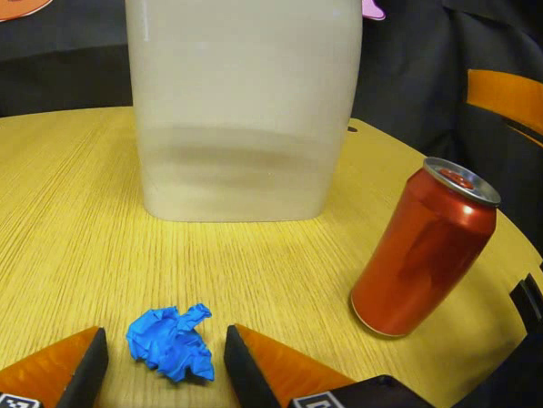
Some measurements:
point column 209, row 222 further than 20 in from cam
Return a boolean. False
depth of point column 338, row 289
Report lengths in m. Maybe 0.207 m.
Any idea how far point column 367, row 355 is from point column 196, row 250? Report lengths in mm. It comes to 155 mm.
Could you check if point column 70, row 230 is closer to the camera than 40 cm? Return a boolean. True
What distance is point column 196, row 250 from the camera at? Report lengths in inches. It's roughly 8.4 in from the lens.
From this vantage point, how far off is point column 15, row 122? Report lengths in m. It's 0.439 m away.
